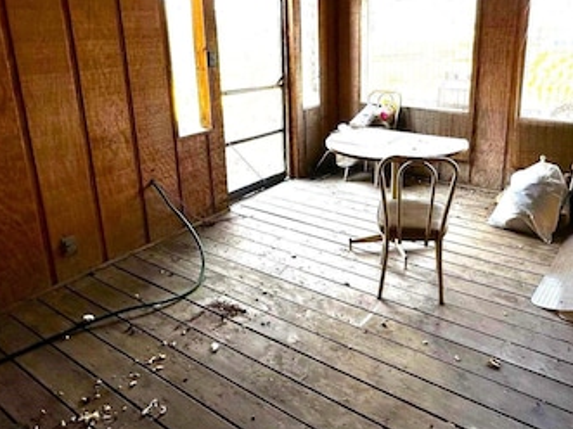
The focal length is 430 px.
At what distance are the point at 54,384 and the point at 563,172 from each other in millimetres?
3704

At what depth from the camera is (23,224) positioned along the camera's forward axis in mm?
2577

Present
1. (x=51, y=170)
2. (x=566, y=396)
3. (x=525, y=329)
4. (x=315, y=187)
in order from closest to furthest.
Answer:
(x=566, y=396) < (x=525, y=329) < (x=51, y=170) < (x=315, y=187)

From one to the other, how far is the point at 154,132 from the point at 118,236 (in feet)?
2.38

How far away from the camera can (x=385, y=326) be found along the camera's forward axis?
2.25 m

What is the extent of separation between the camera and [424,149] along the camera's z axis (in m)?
2.73

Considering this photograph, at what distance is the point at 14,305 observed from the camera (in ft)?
8.73

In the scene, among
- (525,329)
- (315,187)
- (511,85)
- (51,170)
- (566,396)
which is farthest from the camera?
(315,187)

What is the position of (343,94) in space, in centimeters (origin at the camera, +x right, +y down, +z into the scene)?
(65, -134, 457)

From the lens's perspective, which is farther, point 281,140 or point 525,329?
point 281,140

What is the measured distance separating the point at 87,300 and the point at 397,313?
1.72m

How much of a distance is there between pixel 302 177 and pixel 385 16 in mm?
1843

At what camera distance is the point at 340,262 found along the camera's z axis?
2.86 meters

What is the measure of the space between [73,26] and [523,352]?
2896 mm

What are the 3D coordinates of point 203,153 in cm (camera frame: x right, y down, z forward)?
(-62, -51, 346)

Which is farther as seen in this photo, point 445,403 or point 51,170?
point 51,170

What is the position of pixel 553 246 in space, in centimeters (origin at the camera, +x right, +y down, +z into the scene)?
(187, 21, 288)

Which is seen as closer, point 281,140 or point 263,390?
point 263,390

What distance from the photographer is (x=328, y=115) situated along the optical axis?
459 centimetres

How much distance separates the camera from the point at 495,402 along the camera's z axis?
5.85ft

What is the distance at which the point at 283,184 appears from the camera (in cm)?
434

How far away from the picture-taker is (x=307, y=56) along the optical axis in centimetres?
418

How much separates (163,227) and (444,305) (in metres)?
2.02
